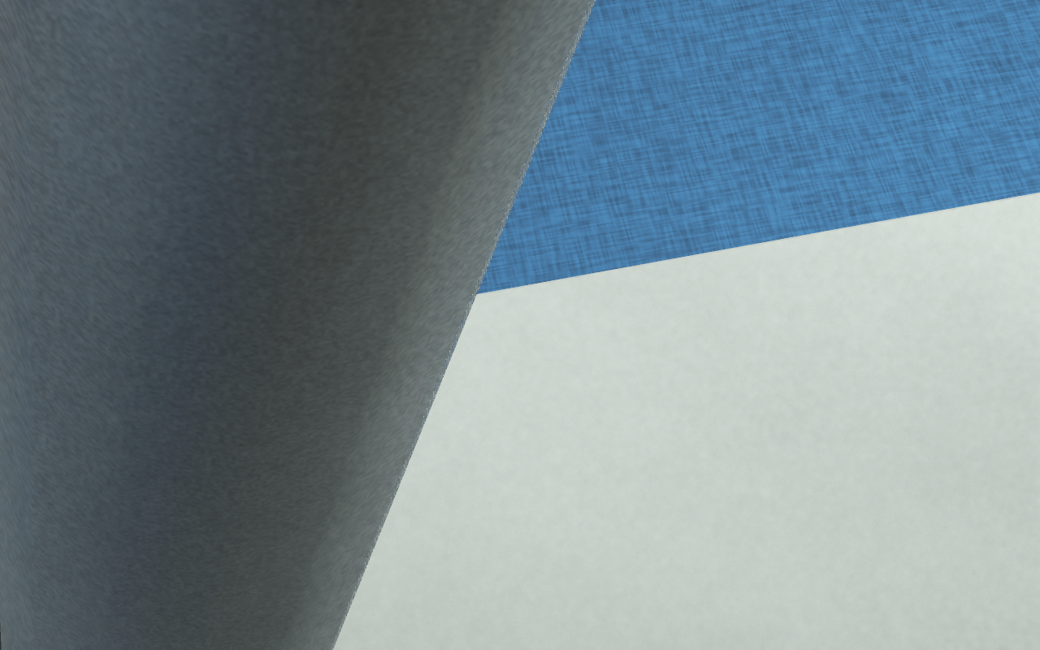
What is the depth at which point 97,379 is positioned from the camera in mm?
208

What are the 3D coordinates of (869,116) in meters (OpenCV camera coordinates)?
(0.394, -0.234, 1.843)

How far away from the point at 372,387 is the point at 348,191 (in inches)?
1.80

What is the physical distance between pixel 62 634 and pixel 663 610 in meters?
0.319

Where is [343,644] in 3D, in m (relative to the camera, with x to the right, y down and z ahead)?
(-0.061, 0.110, 0.566)

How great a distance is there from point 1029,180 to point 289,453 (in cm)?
169.3

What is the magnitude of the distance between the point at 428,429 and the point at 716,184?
1230 millimetres

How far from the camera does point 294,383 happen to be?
203mm

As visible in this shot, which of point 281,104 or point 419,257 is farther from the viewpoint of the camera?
point 419,257

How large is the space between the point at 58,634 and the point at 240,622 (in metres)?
0.039

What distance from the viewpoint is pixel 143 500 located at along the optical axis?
0.754ft

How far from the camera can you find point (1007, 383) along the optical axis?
617 mm

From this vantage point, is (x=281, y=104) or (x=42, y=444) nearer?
(x=281, y=104)

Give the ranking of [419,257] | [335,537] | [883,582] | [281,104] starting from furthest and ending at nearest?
[883,582]
[335,537]
[419,257]
[281,104]

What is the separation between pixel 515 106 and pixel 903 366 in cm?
47.0

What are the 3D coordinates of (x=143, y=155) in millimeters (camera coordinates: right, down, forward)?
(-38, -17, 167)

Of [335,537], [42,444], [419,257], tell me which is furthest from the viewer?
[335,537]

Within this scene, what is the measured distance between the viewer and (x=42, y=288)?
7.87 inches

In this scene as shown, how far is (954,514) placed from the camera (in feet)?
1.934

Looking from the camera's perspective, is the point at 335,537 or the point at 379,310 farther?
the point at 335,537

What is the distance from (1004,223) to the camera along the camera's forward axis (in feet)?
2.143

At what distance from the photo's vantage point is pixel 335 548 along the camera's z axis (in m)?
0.260

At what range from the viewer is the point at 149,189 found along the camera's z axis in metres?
0.171
